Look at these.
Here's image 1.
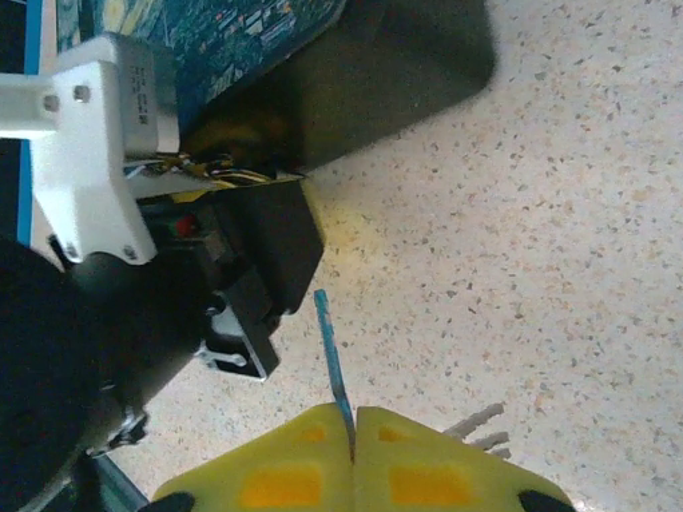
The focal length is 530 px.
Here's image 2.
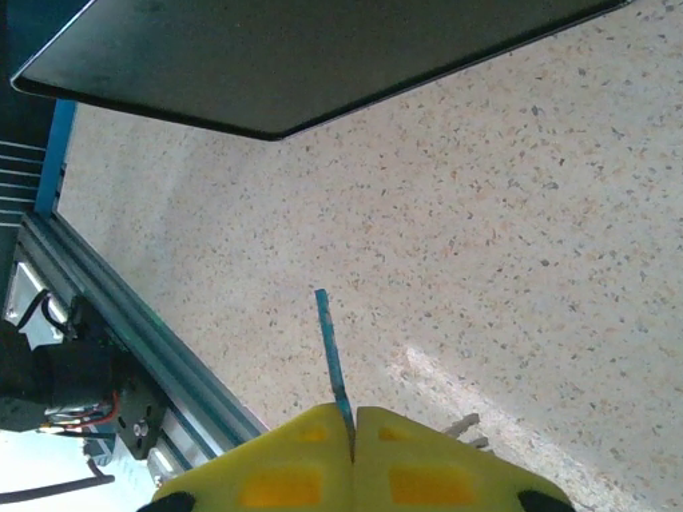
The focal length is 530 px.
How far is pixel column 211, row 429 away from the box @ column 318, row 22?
around 12.8 in
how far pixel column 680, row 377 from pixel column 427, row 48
around 7.2 in
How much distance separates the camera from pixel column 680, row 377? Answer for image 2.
around 8.3 in
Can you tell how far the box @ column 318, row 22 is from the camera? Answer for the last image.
around 8.4 in
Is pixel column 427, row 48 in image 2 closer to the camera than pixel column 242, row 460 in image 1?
no
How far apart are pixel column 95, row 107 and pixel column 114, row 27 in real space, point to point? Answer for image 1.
around 4.8 in
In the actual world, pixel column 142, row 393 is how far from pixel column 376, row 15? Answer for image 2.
around 15.4 in
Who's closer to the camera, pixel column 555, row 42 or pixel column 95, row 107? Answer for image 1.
pixel column 95, row 107
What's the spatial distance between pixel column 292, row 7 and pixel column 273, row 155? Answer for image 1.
around 3.7 in
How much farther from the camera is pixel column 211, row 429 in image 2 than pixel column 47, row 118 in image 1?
9.7 in
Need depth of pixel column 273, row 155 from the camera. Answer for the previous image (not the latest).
around 9.5 in
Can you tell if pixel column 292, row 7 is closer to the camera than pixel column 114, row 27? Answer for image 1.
yes
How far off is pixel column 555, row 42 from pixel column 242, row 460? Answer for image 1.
around 7.4 in
